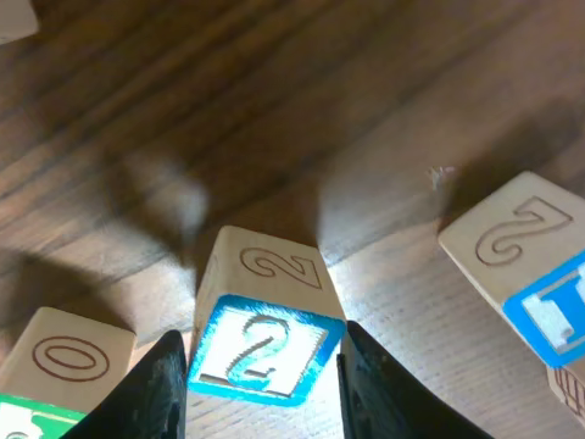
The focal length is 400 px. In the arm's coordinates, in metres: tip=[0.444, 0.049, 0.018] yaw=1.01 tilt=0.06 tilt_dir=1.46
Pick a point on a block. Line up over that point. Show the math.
Block: at (269, 312)
Spot straight below the gripper: (252, 362)
Error right in the image ≈ 0.004 m
Error up in the image ≈ 0.017 m
Image right, in the arm's axes = (cos(yaw), sin(yaw)) = (cos(1.01), sin(1.01)) = (0.532, 0.847)
Image up, in the arm's axes = (-sin(yaw), cos(yaw)) = (-0.847, 0.532)
Move = error right × image right + error up × image up = 0.004 × (0.532, 0.847) + 0.017 × (-0.847, 0.532) = (-0.012, 0.012) m
Target = tip + move = (0.444, 0.049) + (-0.012, 0.012) = (0.432, 0.061) m
Distance to move = √((-0.012)² + 0.012²) = 0.017 m
Lined up before the move (within 0.02 m)? 0.017 < 0.02, so yes
